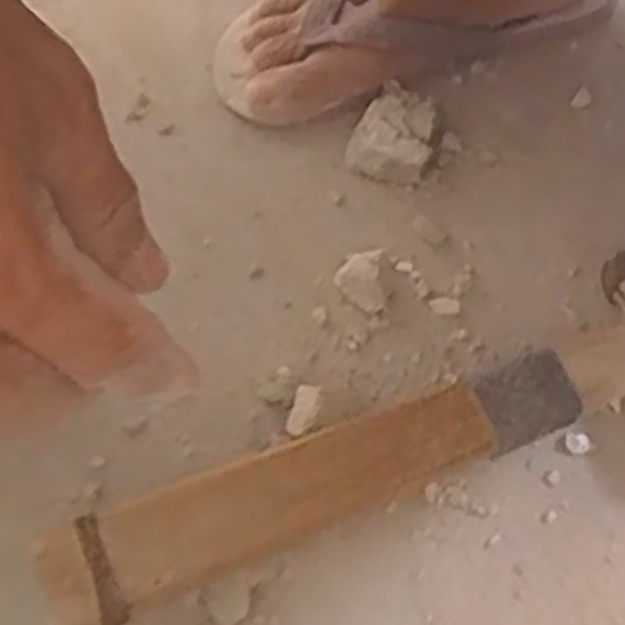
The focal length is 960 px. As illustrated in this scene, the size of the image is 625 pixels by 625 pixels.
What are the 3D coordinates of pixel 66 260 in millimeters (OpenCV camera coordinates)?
(-52, -12, 217)

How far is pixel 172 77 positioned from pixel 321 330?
0.185m

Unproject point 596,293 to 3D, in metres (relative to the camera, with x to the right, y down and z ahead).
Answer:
(0.141, -0.009, 0.464)

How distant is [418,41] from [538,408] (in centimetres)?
22.6

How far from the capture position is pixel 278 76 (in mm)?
524

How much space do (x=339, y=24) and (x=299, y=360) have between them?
0.630 feet

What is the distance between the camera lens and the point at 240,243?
49.3cm

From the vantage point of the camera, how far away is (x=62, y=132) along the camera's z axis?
0.225m

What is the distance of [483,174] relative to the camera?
51.2 cm

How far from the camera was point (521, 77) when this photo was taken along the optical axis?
548 mm

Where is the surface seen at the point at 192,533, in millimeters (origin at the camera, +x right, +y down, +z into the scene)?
(-42, 80, 370)

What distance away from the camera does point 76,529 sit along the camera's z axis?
0.368 meters

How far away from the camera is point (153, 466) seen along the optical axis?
1.411 feet

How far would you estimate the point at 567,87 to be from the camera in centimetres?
54.2

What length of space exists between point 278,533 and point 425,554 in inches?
2.69

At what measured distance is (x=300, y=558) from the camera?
15.99 inches
